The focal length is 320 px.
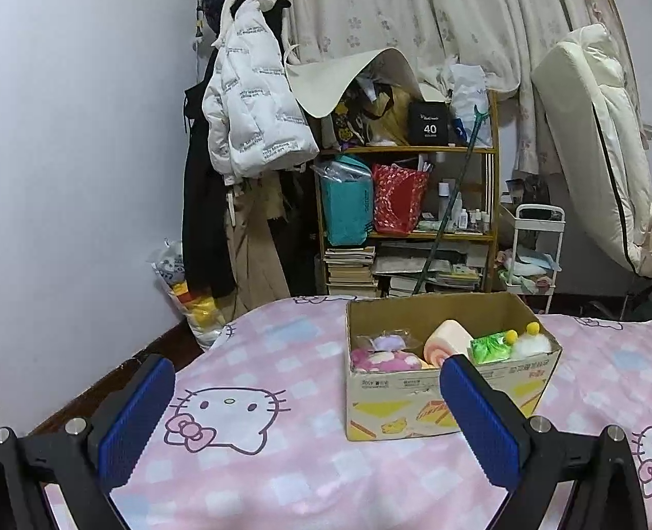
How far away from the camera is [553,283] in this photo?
894mm

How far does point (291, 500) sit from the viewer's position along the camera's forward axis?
247mm

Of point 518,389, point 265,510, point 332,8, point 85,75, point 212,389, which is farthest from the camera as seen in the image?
point 332,8

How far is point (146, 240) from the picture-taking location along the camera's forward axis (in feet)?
3.551

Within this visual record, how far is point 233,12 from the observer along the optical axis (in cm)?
88.1

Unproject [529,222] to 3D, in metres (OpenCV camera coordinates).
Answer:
(0.656, -0.137, 0.862)

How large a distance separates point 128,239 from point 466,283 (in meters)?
1.308

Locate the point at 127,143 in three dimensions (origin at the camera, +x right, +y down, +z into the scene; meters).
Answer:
(-0.733, -0.456, 0.948)

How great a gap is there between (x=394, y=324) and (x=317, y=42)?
1306mm

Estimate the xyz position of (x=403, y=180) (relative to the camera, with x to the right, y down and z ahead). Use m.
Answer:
(0.280, -0.301, 1.085)

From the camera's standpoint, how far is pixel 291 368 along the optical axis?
1.495 feet

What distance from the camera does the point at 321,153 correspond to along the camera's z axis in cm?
113.2

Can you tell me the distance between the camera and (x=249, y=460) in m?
0.295

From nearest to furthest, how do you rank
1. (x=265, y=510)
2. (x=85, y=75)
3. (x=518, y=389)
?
1. (x=265, y=510)
2. (x=518, y=389)
3. (x=85, y=75)

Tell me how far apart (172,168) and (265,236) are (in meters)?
0.496

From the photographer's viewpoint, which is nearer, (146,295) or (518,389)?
(518,389)

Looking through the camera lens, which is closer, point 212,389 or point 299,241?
point 212,389

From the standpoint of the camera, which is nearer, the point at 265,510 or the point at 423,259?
the point at 265,510

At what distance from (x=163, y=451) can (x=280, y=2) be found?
1.466 metres

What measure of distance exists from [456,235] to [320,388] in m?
0.897

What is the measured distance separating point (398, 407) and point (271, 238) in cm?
98.3

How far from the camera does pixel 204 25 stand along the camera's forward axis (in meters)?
1.131

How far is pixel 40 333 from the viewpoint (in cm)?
68.3
